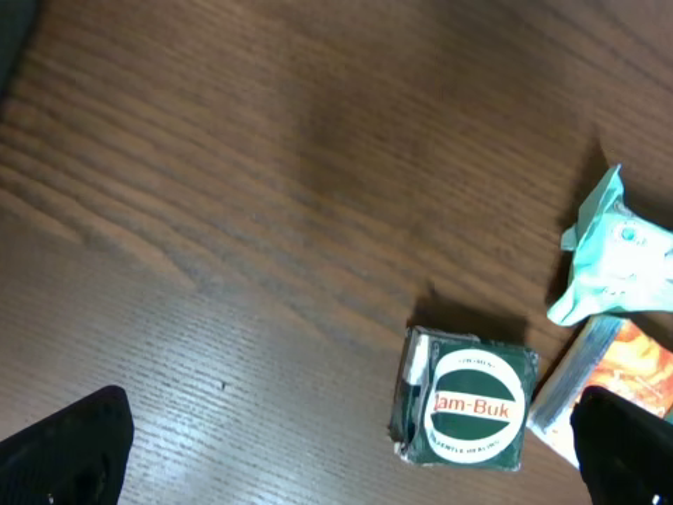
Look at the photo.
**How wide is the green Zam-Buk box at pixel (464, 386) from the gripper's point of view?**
roughly 6.5 centimeters

